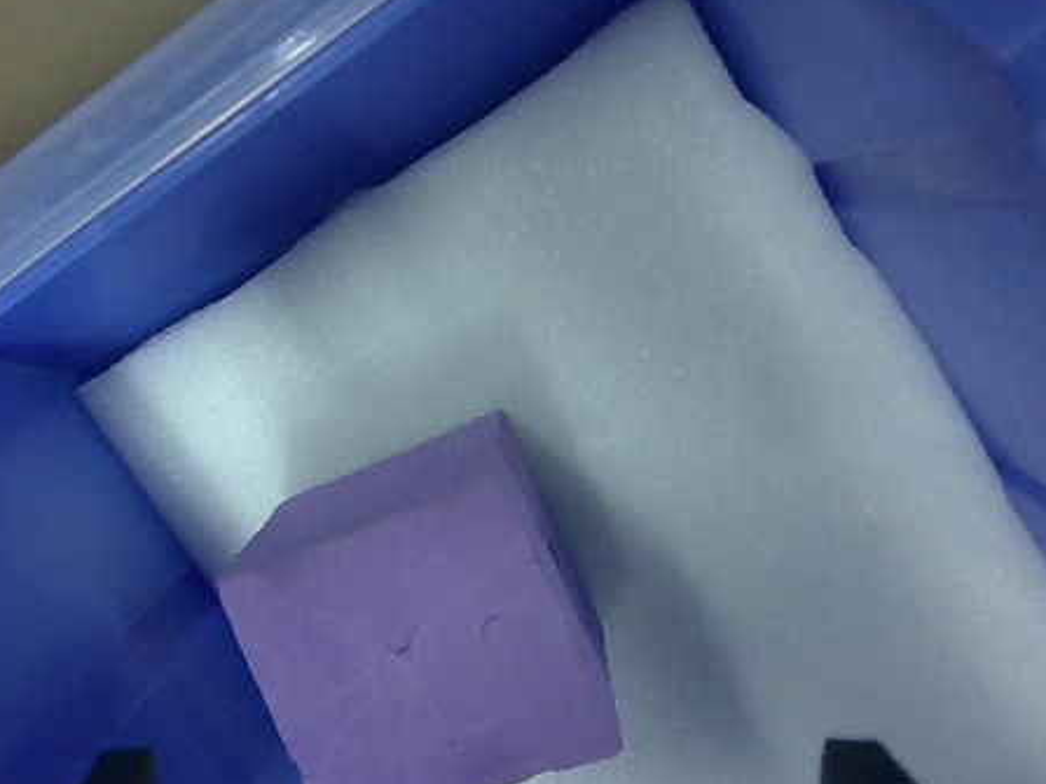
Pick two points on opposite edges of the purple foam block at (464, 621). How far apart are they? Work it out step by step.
True span ≈ 6.3 cm
Opposite edges: (267, 705), (573, 576)
Span in the image = √((573 − 267)² + (705 − 576)²) = 332 px
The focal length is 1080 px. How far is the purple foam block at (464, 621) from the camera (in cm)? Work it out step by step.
Distance from the camera = focal length × true span ÷ span in the image = 1080 × 6.3 ÷ 332 = 20.5 cm
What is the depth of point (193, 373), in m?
0.27
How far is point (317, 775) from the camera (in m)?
0.21
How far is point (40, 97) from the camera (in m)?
0.29
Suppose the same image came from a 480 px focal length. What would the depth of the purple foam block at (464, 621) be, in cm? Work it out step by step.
Distance from the camera = focal length × true span ÷ span in the image = 480 × 6.3 ÷ 332 = 9.1 cm
